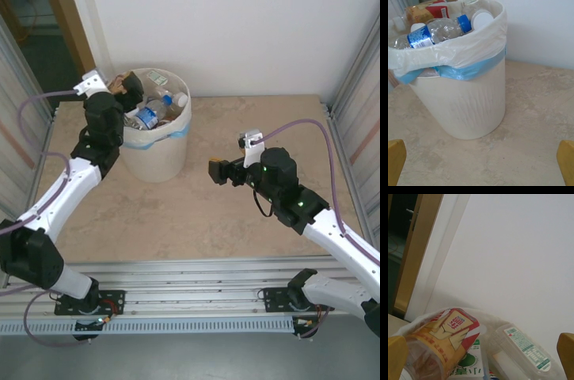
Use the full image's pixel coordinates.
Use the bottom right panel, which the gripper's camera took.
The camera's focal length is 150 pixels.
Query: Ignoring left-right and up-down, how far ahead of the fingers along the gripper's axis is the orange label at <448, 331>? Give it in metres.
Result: Around 0.059 m forward.
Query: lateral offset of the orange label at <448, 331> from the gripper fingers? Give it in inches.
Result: Best guess: 1.4 in left.
